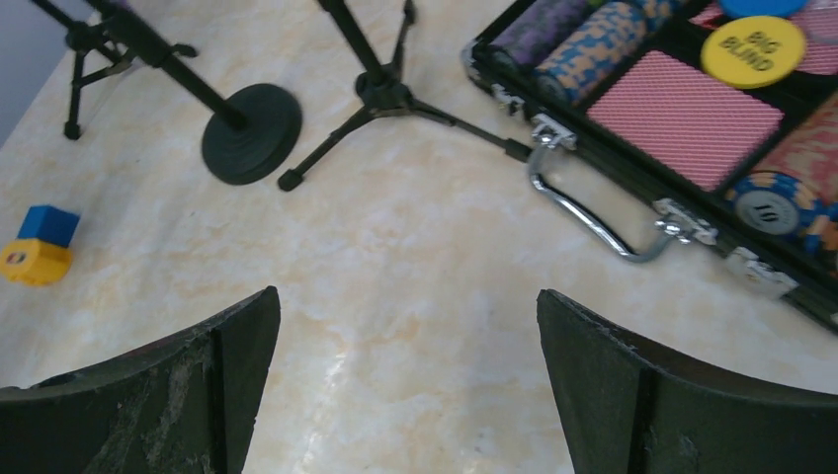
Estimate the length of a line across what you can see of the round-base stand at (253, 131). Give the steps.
Actual size: about 10.5 cm
Opposite edges: (215, 175), (289, 92)
Size in the image = sqrt((289 - 215)^2 + (175 - 92)^2) = 111 px
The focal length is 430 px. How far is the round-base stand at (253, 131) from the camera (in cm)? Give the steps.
Depth = focal length * actual size / size in the image = 430 * 10.5 / 111 = 40.7 cm
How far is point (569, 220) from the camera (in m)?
0.286
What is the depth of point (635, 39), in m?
0.280
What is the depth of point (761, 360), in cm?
22.4
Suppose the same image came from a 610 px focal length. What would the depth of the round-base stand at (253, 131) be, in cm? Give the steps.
Depth = focal length * actual size / size in the image = 610 * 10.5 / 111 = 57.7 cm
